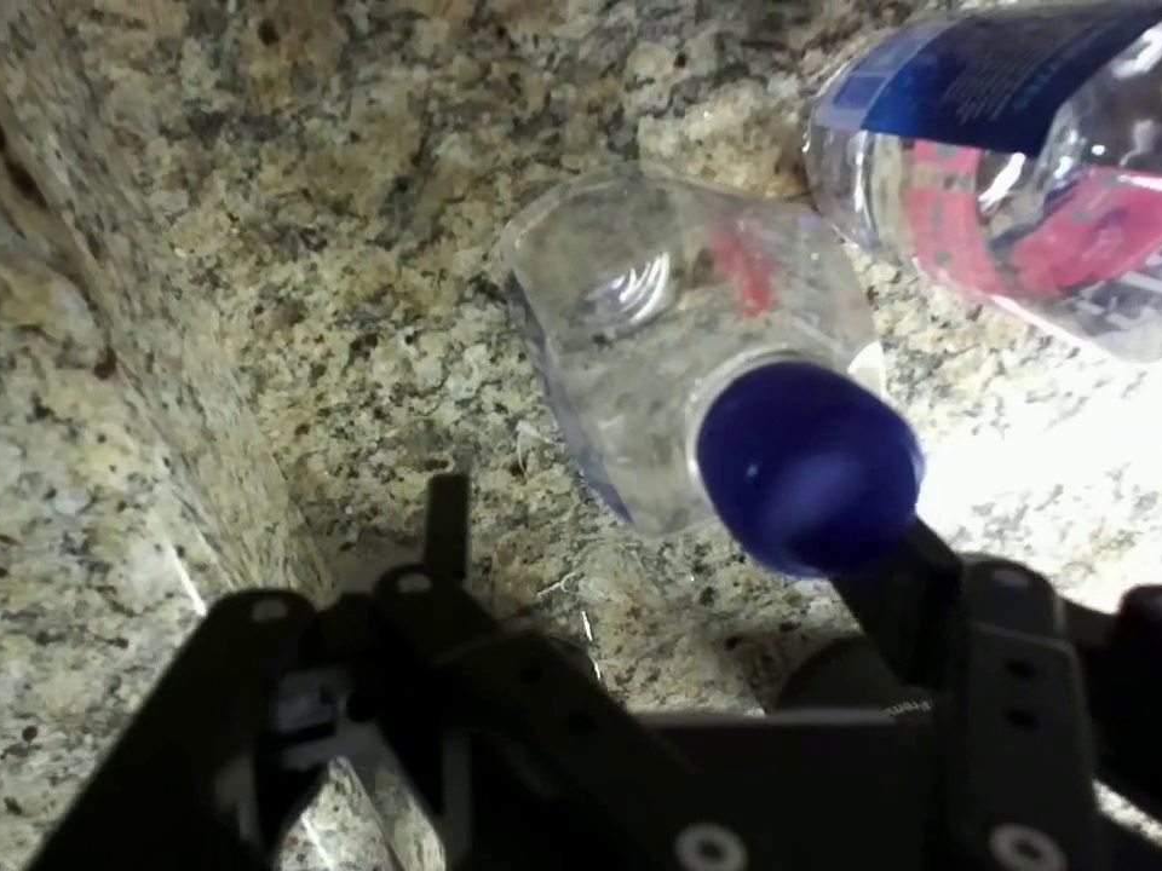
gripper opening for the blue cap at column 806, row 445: 3.4 cm
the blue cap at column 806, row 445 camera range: 12.8 cm
